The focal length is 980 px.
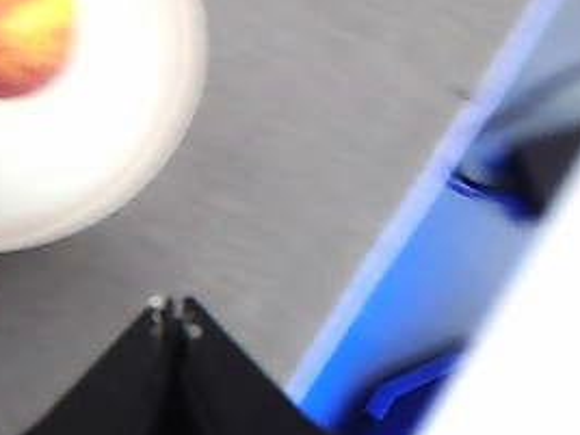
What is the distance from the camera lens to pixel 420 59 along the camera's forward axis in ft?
1.60

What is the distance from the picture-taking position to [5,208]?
437 mm

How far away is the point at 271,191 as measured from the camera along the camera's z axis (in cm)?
45.8

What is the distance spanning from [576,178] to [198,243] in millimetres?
177

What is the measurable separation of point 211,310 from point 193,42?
0.13 metres

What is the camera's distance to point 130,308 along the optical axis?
435 mm

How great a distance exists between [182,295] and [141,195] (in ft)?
0.17

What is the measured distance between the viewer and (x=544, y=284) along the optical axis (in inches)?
17.78

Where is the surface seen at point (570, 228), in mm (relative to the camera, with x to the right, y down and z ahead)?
(124, 4, 461)

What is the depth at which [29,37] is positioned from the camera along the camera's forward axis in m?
0.42

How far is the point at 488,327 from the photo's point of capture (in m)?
0.45

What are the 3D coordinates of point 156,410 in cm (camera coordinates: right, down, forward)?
(-1.5, 2.1, 10.9)

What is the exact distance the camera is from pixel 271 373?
433 mm

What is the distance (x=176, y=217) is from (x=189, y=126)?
4.6cm

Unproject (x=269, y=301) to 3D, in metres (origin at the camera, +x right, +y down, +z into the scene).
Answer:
(-0.009, 0.037, 0.442)

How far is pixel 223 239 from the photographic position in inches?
17.68

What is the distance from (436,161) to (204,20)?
5.19 inches

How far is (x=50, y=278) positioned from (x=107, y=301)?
28mm
